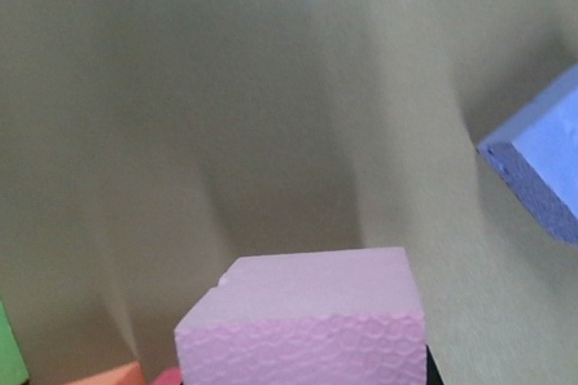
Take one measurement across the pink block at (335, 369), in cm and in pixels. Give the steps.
Actual size ≈ 5.7 cm
Edge pixels: (182, 369), (424, 369)
Size in the image = 424 - 182 = 242 px
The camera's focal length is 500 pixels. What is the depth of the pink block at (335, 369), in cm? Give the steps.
Depth = focal length * actual size / size in the image = 500 * 5.7 / 242 = 11.8 cm
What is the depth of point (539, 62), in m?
0.250
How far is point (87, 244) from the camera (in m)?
0.260
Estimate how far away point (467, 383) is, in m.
0.256
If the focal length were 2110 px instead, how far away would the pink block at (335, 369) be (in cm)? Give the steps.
Depth = focal length * actual size / size in the image = 2110 * 5.7 / 242 = 49.7 cm
